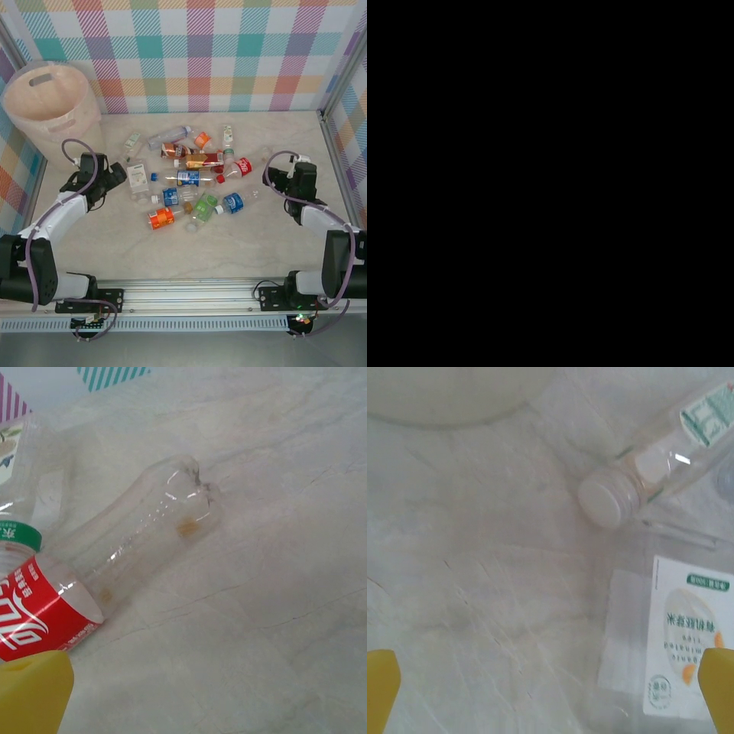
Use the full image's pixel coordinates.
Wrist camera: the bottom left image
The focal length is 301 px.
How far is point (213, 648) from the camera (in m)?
0.191
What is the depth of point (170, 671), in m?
0.190
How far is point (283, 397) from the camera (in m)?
0.294
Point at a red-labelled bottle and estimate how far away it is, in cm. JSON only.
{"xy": [36, 615], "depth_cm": 16.7}
